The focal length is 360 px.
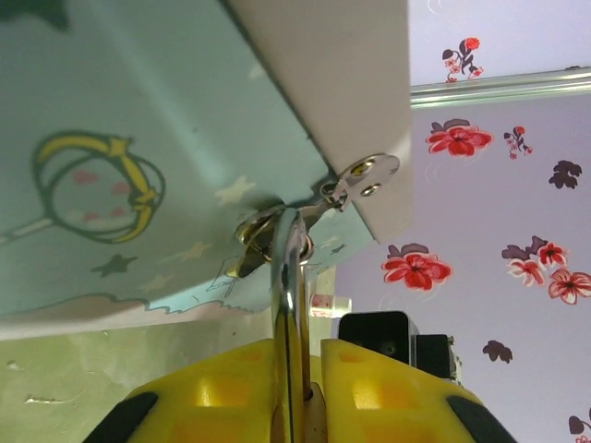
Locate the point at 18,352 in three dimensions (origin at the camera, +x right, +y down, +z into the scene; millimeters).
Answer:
(-97, 46, 126)

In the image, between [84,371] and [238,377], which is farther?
[84,371]

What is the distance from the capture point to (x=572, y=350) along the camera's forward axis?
554 millimetres

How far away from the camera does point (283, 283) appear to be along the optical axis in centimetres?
7.3

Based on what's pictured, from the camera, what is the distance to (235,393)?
7.1 centimetres

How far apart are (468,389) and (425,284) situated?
178 millimetres

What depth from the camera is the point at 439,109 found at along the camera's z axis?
2.464 feet

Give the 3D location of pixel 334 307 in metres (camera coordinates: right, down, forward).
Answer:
(0.050, 0.111, 0.465)

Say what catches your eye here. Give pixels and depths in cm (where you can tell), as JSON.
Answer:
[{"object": "hasp", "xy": [365, 175]}, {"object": "padlock", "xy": [287, 277], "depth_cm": 7.3}]

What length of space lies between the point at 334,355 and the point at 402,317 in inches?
5.18

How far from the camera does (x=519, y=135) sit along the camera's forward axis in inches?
26.97

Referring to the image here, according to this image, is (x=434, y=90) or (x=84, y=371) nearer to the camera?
(x=84, y=371)

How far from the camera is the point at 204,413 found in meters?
0.058

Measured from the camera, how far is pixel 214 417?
0.188 ft

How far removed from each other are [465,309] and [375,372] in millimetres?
621

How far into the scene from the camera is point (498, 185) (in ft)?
2.190

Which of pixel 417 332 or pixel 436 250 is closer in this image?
pixel 417 332

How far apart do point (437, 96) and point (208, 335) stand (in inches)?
27.23
